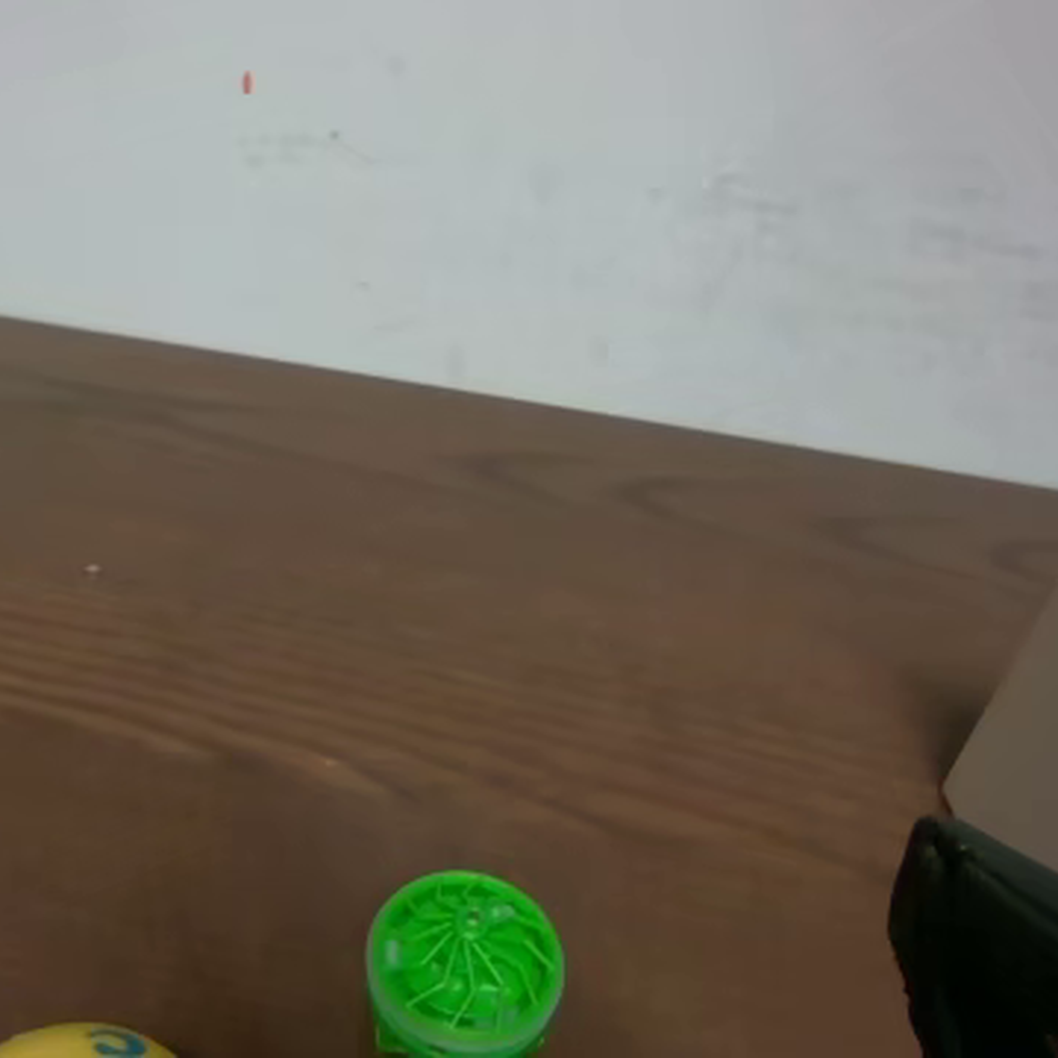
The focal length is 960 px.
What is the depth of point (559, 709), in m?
0.37
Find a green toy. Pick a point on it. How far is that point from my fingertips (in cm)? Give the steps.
Where the fingertips would meet: pixel (418, 869), depth ~ 9.5 cm
Green toy: pixel (462, 938), depth ~ 24.7 cm
Ahead = object depth - fingertip depth = 24.7 - 9.5 = 15.2 cm
Right of the fingertips ~ 1.0 cm
Down from the fingertips ~ 7.2 cm
Distance = sqrt(ahead**2 + right**2 + down**2) = sqrt(15.2**2 + 1.0**2 + 7.2**2) = 16.8 cm
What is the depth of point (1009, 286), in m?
0.54
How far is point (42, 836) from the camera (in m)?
0.29
